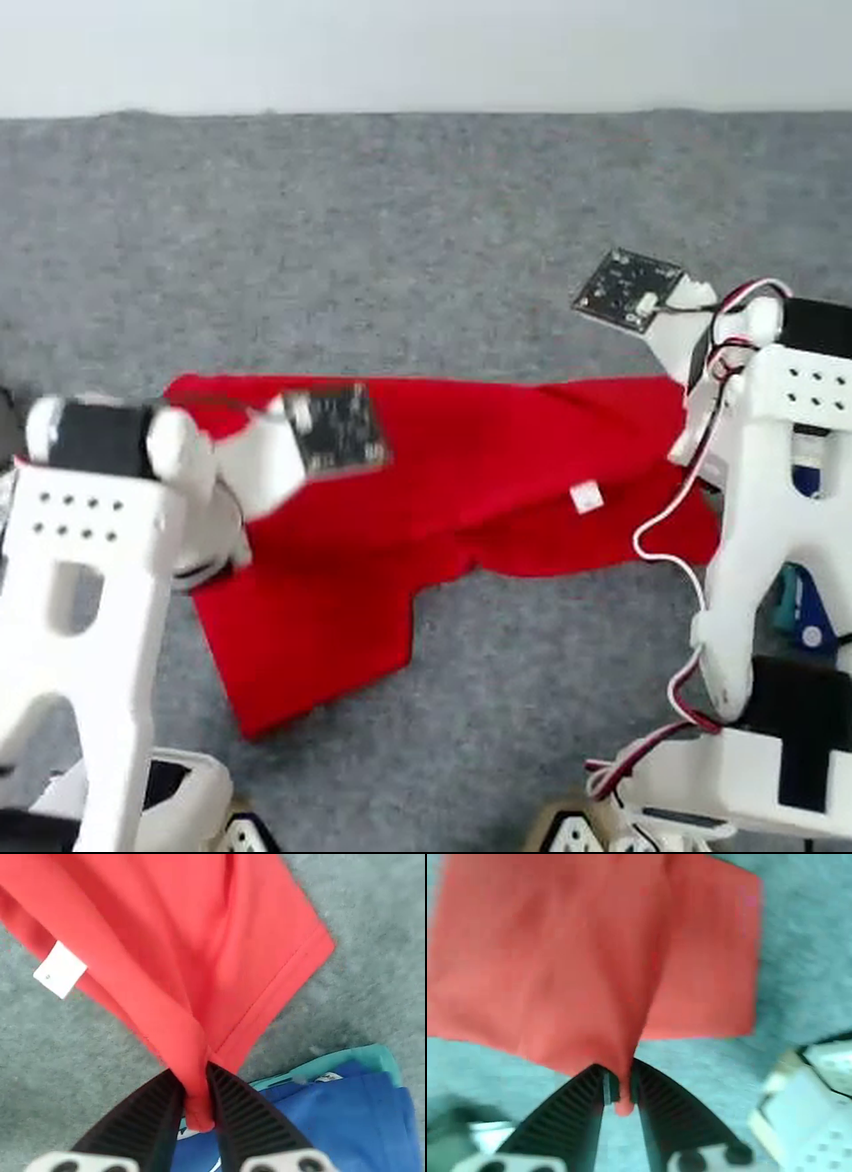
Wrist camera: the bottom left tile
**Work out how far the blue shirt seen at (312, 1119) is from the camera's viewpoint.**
Around 7.7 inches.

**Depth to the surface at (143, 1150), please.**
I'd estimate 3.2 inches.

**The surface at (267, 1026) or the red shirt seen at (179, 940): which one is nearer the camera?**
That would be the red shirt seen at (179, 940).

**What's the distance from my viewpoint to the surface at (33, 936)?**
Around 6.2 inches.

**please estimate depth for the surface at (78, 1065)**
The camera is 8.0 inches from the surface at (78, 1065).

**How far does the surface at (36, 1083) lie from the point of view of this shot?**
Looks like 8.0 inches.

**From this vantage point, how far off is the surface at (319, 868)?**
Depth: 7.0 inches.

